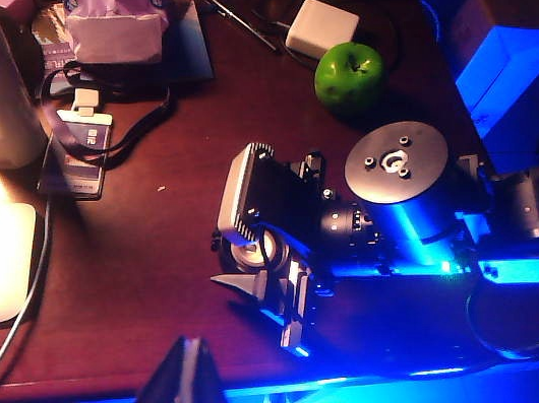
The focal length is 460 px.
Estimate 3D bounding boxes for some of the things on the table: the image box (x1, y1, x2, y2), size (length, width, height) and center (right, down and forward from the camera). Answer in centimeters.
1. ID badge with lanyard: [38, 62, 172, 200]; [15.4, 14.9, 1.6]; [-20.3, -7.6, 48.6] cm
2. green apple: [314, 42, 384, 116]; [7.0, 6.3, 7.1]; [8.5, -13.3, 53.4] cm

